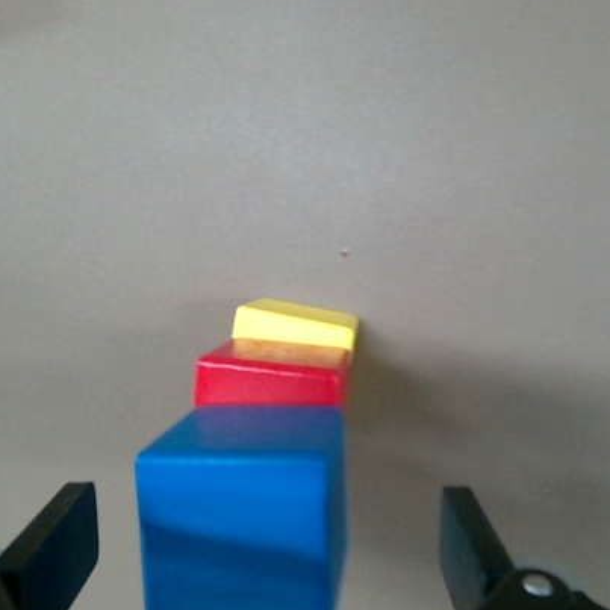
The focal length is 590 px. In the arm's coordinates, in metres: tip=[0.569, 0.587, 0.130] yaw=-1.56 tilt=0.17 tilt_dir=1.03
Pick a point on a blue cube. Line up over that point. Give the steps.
Blue cube: at (241, 541)
Where the gripper would land: (275, 501)
Offset right in the image ≈ -0.002 m
Offset up in the image ≈ 0.001 m
Image right, in the arm's axes = (cos(yaw), sin(yaw)) = (cos(-1.56), sin(-1.56)) = (0.011, -1.000)
Image up, in the arm's axes = (-sin(yaw), cos(yaw)) = (1.000, 0.011)
Move = offset right * image right + offset up * image up = -0.002 * (0.011, -1.000) + 0.001 * (1.000, 0.011) = (0.001, 0.002) m
New position = tip + move = (0.569, 0.587) + (0.001, 0.002) = (0.570, 0.589) m
Length of the move = sqrt(0.001^2 + 0.002^2) = 0.002 m
Lined up before moving (within 0.02 m)? 0.002 < 0.02, so yes
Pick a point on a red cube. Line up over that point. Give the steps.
Red cube: at (268, 376)
Where the gripper would land: (275, 501)
Offset right in the image ≈ -0.007 m
Offset up in the image ≈ 0.030 m
Image right, in the arm's axes = (cos(yaw), sin(yaw)) = (cos(-1.56), sin(-1.56)) = (0.011, -1.000)
Image up, in the arm's axes = (-sin(yaw), cos(yaw)) = (1.000, 0.011)
Move = offset right * image right + offset up * image up = -0.007 * (0.011, -1.000) + 0.030 * (1.000, 0.011) = (0.030, 0.007) m
New position = tip + move = (0.569, 0.587) + (0.030, 0.007) = (0.599, 0.594) m
Length of the move = sqrt(0.030^2 + 0.007^2) = 0.031 m
Lined up before moving (within 0.02 m)? 0.031 >= 0.02, so no
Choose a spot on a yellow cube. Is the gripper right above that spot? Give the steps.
Yellow cube: at (294, 323)
Where the gripper would land: (275, 501)
Offset right in the image ≈ -0.008 m (measured parallel to the ground, though from here the point appears right of the landing spot)
Offset up in the image ≈ 0.043 m
Image right, in the arm's axes = (cos(yaw), sin(yaw)) = (cos(-1.56), sin(-1.56)) = (0.011, -1.000)
Image up, in the arm's axes = (-sin(yaw), cos(yaw)) = (1.000, 0.011)
Move = offset right * image right + offset up * image up = -0.008 * (0.011, -1.000) + 0.043 * (1.000, 0.011) = (0.043, 0.008) m
New position = tip + move = (0.569, 0.587) + (0.043, 0.008) = (0.612, 0.595) m
Length of the move = sqrt(0.043^2 + 0.008^2) = 0.044 m
Lined up (within 0.02 m)? 0.044 >= 0.02, so no
